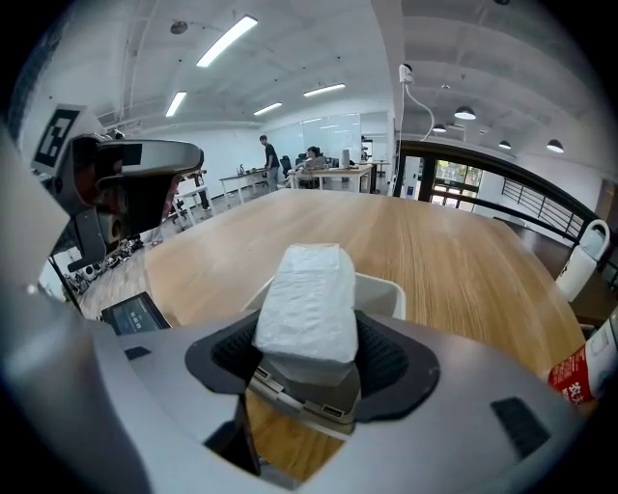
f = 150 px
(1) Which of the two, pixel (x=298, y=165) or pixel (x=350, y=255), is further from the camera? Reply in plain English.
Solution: That's pixel (x=298, y=165).
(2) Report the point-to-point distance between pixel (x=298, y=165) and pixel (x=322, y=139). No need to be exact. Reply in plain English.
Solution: Straight line: 3.7 m.
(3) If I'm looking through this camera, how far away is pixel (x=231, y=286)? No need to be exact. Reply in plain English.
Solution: The depth is 0.2 m.
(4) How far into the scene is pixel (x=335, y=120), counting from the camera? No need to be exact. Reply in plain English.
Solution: About 4.0 m.
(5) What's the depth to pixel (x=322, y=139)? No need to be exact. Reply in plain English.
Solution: That's 4.5 m.
